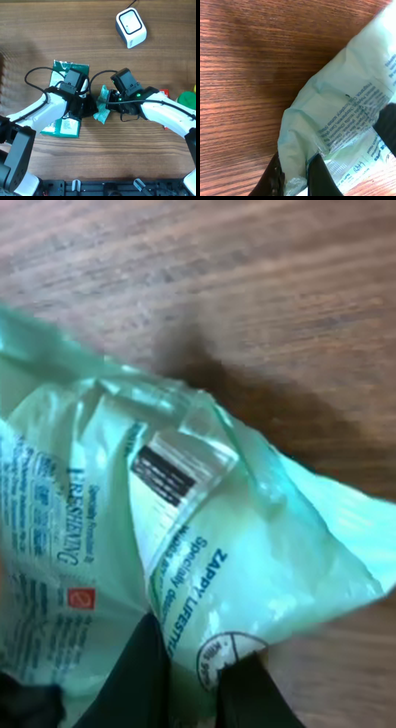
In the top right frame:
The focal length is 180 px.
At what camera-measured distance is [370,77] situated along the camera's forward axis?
3.31 inches

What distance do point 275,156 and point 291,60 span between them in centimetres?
4.7

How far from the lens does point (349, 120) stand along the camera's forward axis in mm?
86

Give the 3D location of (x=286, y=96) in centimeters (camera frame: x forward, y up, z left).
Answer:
(9.4, 0.1, 0.6)

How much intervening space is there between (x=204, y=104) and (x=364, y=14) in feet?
0.311

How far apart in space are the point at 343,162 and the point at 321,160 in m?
0.025

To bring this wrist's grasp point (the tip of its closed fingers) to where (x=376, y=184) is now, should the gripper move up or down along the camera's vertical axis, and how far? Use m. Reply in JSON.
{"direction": "down", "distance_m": 0.064}

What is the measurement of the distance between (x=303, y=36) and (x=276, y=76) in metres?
0.023

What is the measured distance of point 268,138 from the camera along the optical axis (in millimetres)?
99

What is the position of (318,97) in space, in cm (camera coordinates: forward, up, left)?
(8.3, 0.0, -1.0)

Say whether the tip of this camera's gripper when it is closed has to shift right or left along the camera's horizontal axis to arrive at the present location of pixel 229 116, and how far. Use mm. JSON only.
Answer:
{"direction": "left", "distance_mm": 31}

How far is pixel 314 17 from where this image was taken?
85 millimetres

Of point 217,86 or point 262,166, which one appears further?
point 262,166

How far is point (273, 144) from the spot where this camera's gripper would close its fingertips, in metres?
0.016

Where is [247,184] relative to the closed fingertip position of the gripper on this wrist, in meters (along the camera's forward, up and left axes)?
(0.010, -0.018, 0.029)

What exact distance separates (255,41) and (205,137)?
0.163 feet

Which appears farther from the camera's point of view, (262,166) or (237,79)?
(262,166)

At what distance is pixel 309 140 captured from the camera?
78 millimetres

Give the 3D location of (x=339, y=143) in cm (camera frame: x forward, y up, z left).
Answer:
(8.7, -2.2, -2.0)

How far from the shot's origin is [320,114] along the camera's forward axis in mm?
82

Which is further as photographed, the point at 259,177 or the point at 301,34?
the point at 259,177

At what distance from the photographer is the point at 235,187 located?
0.333ft

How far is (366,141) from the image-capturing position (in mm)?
101

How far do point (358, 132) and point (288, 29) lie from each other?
0.199ft

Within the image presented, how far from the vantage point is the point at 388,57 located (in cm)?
8.4
